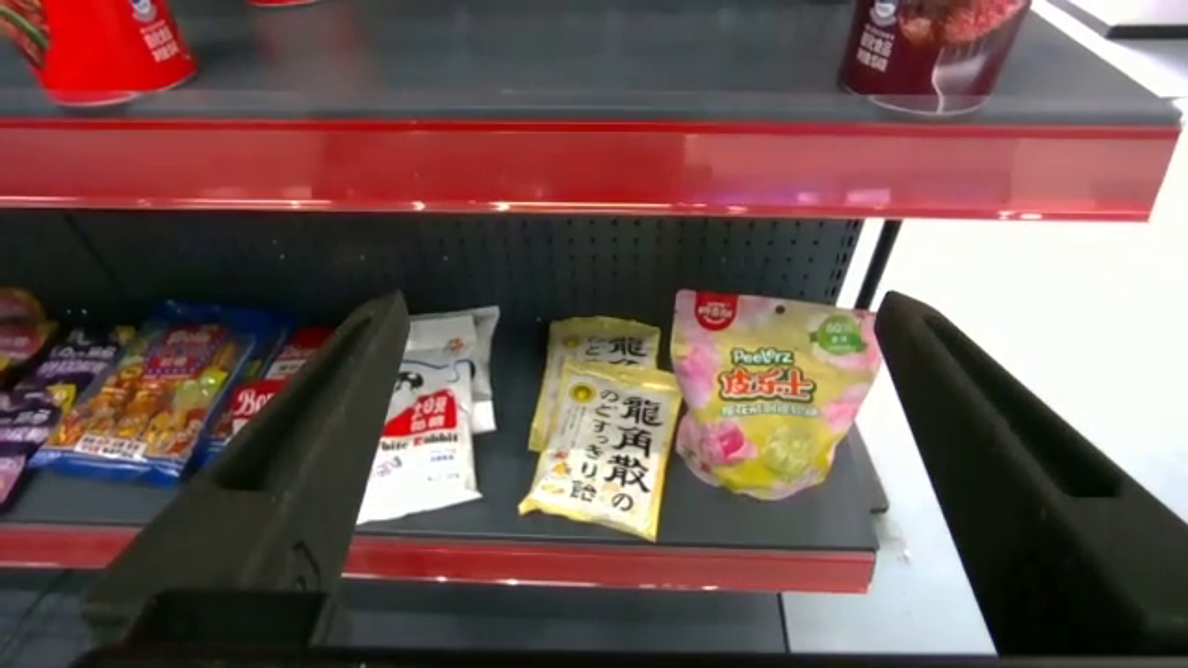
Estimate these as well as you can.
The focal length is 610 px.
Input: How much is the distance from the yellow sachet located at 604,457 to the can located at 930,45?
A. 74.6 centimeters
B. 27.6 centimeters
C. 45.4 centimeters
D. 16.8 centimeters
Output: C. 45.4 centimeters
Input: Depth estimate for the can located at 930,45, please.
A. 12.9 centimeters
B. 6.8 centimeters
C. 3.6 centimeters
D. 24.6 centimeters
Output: D. 24.6 centimeters
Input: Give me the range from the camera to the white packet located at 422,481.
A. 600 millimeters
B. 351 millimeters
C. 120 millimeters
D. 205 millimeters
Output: A. 600 millimeters
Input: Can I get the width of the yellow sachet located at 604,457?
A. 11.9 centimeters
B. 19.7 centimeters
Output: A. 11.9 centimeters
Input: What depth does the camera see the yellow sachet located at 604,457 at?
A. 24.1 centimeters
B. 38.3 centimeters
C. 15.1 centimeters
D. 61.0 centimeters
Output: D. 61.0 centimeters
